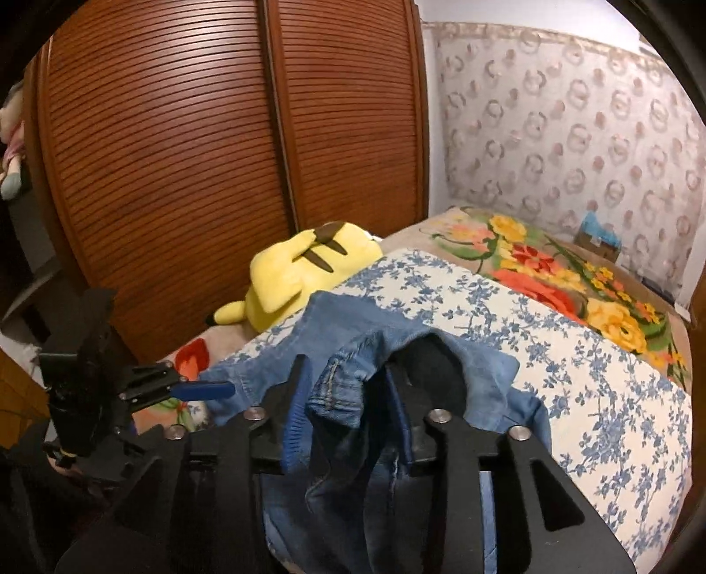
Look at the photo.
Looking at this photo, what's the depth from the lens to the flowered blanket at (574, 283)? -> 79.9 centimeters.
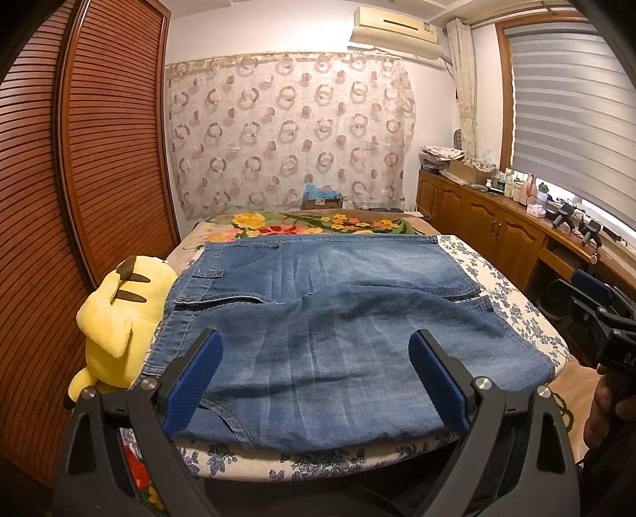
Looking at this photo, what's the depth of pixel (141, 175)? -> 85.7 centimeters.
